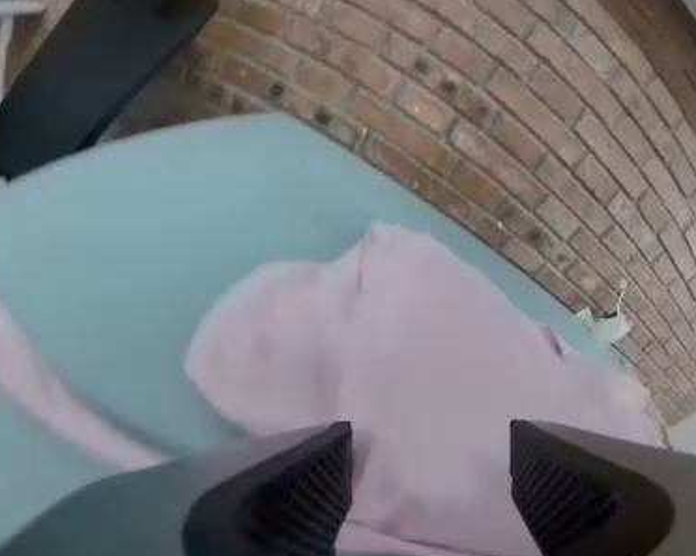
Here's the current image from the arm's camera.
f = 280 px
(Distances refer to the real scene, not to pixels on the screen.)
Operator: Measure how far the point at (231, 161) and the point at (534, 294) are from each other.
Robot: 58.3 cm
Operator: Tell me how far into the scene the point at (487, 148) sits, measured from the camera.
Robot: 46.2 cm
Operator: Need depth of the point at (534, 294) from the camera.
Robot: 50.7 cm
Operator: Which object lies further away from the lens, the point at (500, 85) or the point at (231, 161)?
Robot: the point at (500, 85)
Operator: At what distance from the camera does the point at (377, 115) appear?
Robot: 49.0 cm
